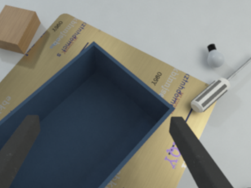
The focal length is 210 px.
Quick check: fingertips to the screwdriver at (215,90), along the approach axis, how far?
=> ~6.3 inches
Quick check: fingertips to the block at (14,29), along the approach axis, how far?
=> ~9.3 inches
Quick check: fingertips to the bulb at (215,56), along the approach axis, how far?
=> ~7.7 inches
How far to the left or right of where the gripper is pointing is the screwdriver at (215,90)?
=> Right 6.2 inches
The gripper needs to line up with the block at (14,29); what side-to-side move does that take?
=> Left 5.8 inches
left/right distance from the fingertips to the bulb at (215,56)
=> Right 6.6 inches
